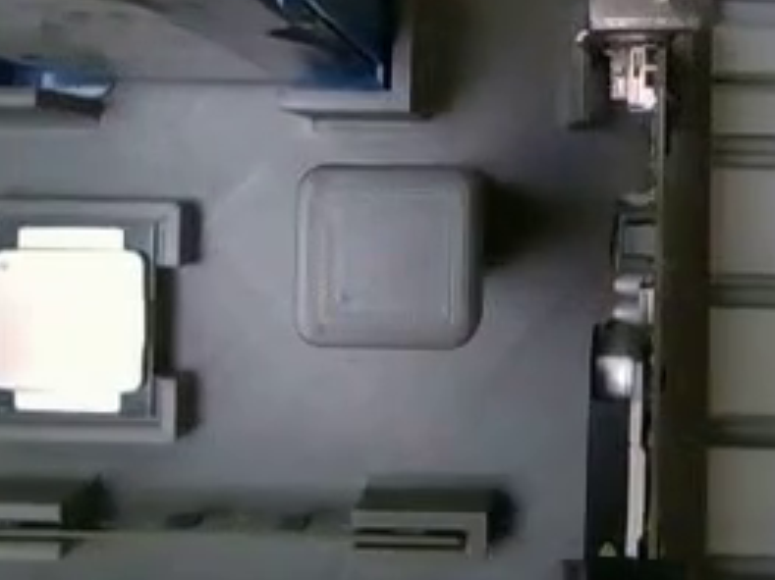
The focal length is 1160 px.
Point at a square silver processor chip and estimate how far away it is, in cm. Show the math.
Position in the image: (66, 325)
Endpoints: (66, 239), (66, 413)
Size in the image = 413 - 239 = 174 px
Physical size: about 4.6 cm
Depth = focal length * physical size / size in the image = 1160 * 4.6 / 174 = 30.7 cm
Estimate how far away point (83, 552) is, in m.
0.299
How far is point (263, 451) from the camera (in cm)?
31.5
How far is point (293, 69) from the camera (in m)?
0.285
